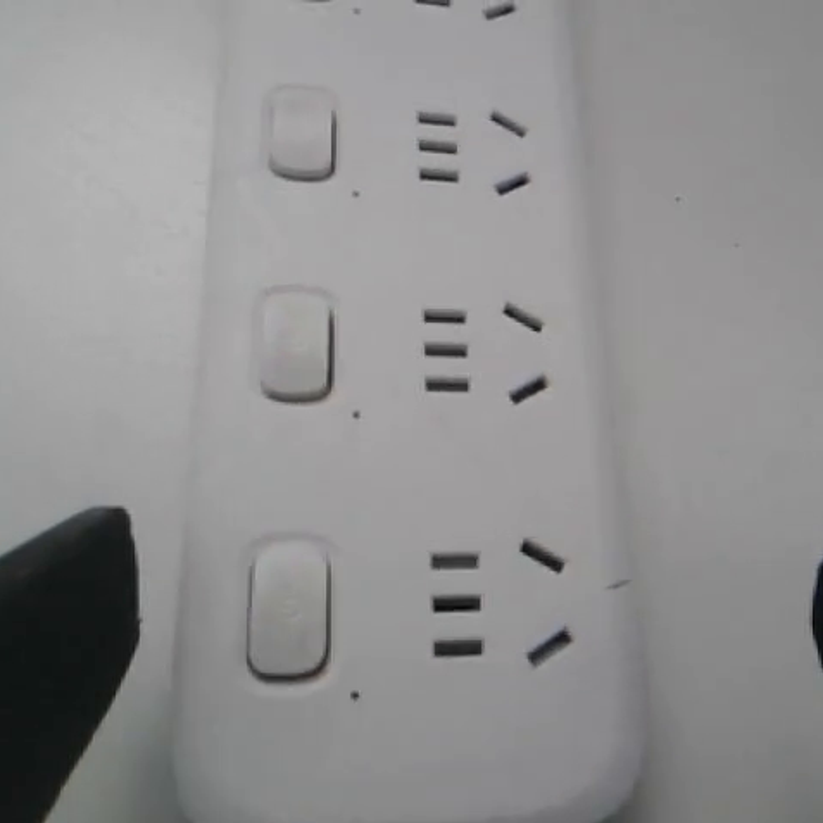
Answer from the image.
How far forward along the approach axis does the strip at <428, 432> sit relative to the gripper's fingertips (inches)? Roughly 1.0in.
